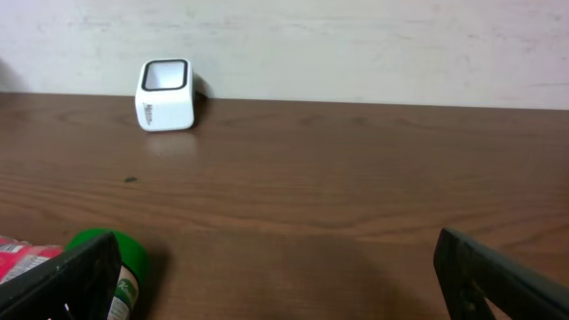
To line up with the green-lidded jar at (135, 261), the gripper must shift left.
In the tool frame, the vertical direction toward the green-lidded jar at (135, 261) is down.
